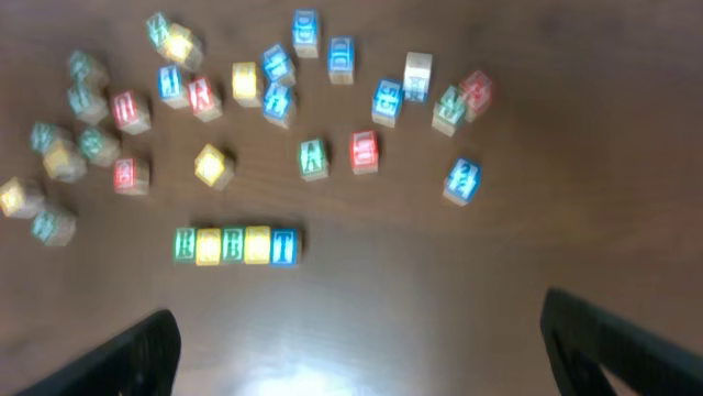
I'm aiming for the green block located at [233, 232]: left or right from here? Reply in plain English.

To grasp the green block located at [233, 232], the jaws have to slide left.

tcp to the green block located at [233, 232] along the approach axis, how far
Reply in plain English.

In the gripper's forward direction, the gap from the tips to the green block located at [233, 232] measures 29.5 cm.

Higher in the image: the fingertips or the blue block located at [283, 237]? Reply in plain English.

In the image, the blue block located at [283, 237] appears higher than the fingertips.

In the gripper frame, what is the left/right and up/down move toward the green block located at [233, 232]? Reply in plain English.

Aligning the claw with the green block located at [233, 232] in the tool frame takes 13.8 cm left and 14.4 cm down.

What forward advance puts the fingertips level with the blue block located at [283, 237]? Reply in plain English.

The fingertips would draw even with the blue block located at [283, 237] after a forward move of 28.5 cm.

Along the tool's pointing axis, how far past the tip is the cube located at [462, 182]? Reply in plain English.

The remaining forward travel before the fingers are even with the cube located at [462, 182] is 30.0 cm.

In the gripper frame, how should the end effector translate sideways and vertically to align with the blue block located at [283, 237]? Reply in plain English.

The in-plane displacement from the gripper axis to the blue block located at [283, 237] amounts to 7.6 cm left and 14.4 cm down.

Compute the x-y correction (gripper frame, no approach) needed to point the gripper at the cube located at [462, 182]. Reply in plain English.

To line the gripper up with the cube located at [462, 182] in its own frame, it should move 12.7 cm right and 8.1 cm down.

